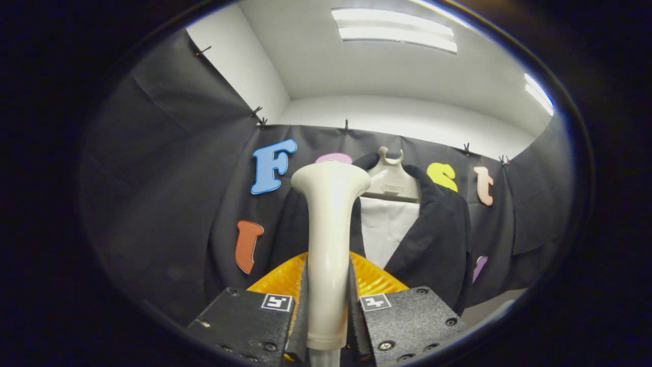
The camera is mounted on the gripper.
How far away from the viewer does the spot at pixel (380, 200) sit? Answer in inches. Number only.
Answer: 10.8
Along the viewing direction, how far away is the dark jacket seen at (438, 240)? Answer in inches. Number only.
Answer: 8.5
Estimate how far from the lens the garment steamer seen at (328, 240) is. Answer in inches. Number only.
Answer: 4.7
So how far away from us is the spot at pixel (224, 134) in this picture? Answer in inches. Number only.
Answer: 24.5
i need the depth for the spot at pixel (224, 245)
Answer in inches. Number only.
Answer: 22.2
